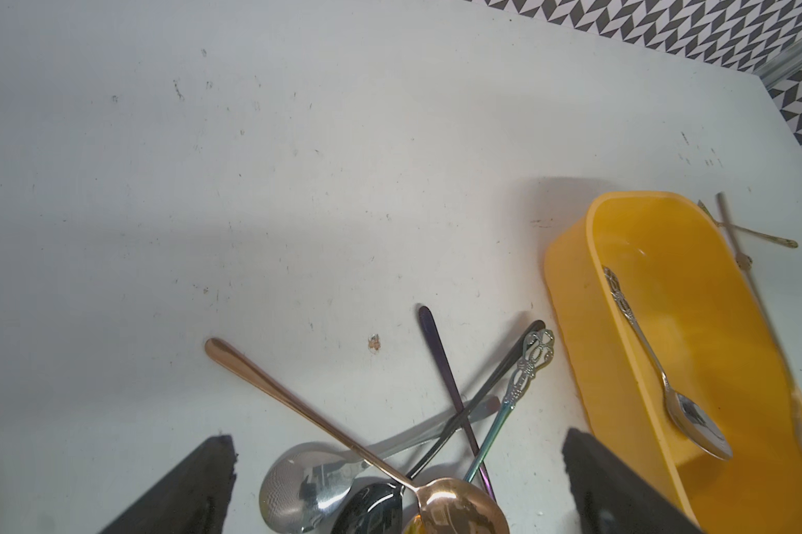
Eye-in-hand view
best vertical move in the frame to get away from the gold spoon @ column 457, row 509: up
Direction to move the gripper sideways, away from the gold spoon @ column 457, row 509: left.
